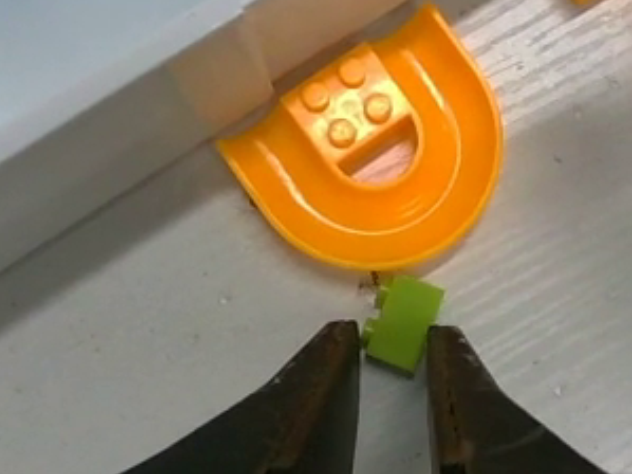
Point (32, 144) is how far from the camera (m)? Approx. 0.119 m
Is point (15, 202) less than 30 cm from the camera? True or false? True
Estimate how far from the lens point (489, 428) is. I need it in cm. Approx. 9.2 cm
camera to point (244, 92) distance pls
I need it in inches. Approx. 5.7 in
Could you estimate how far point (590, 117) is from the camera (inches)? Approx. 6.2 in
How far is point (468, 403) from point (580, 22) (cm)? Approx. 9.2 cm
